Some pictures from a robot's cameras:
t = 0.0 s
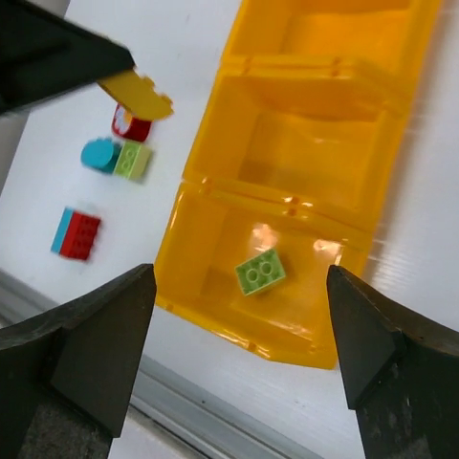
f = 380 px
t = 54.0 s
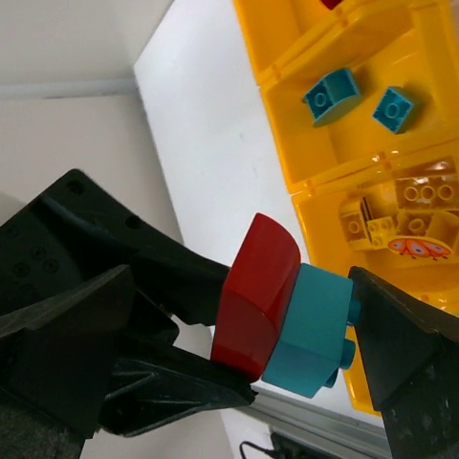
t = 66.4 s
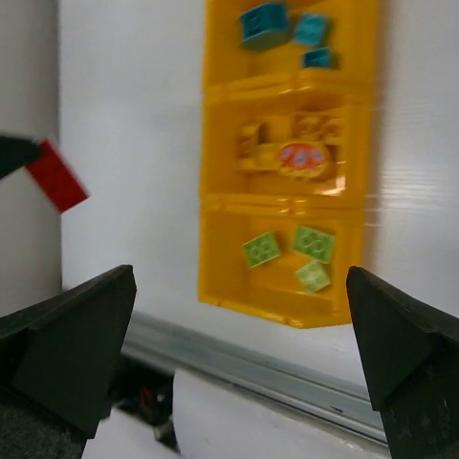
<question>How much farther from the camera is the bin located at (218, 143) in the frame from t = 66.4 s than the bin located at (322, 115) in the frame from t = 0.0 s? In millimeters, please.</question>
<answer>59 millimetres</answer>
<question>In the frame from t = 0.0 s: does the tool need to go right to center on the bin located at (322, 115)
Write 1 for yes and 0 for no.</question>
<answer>1</answer>
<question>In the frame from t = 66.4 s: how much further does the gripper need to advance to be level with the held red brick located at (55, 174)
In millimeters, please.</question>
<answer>162 millimetres</answer>
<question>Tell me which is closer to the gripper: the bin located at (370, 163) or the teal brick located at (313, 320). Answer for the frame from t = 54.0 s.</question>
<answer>the teal brick</answer>
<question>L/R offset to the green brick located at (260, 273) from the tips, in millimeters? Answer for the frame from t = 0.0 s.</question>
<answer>right by 11 millimetres</answer>
